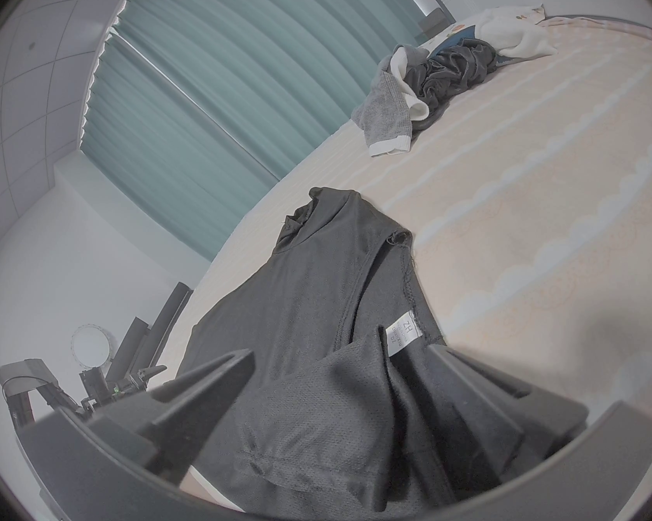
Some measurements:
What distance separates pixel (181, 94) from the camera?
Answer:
Approx. 114.7 centimetres.
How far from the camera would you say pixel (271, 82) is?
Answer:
Approx. 114.4 centimetres.
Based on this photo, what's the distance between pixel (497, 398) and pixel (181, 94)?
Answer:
Approx. 220.2 centimetres.
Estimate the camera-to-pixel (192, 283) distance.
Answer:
Approx. 227.7 centimetres.
